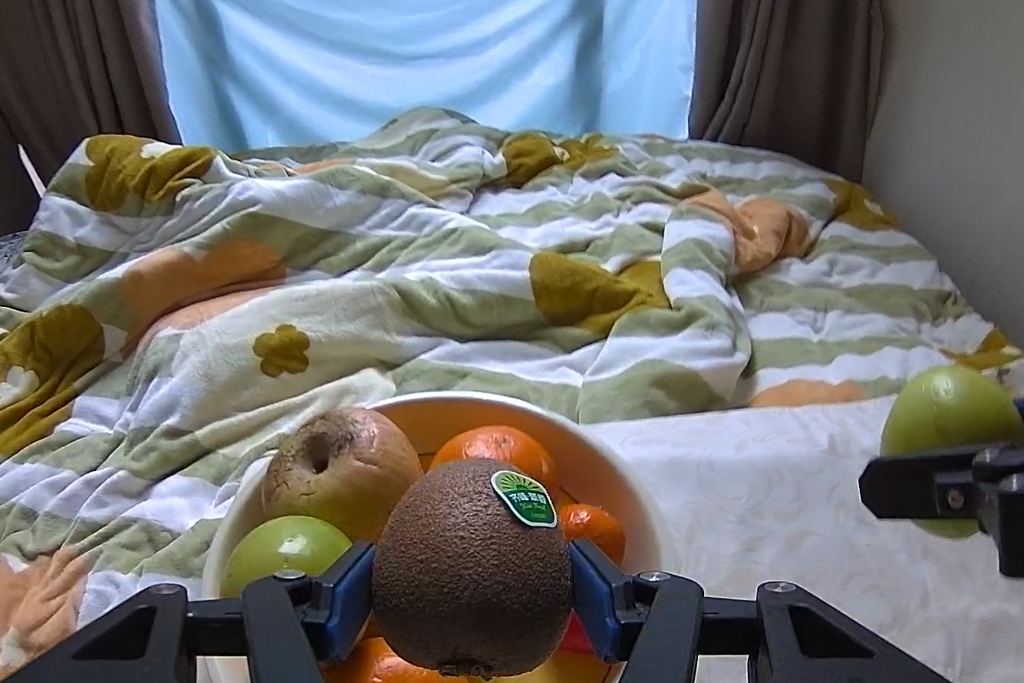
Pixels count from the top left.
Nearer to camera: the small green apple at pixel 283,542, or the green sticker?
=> The green sticker.
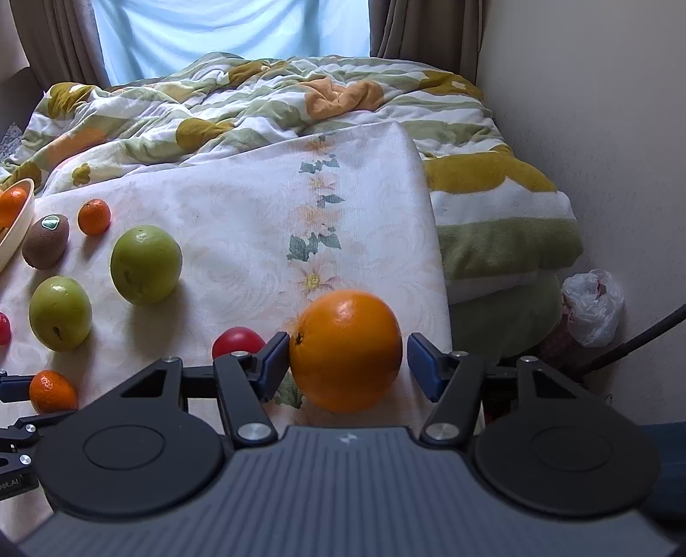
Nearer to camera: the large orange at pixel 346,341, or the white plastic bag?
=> The large orange.
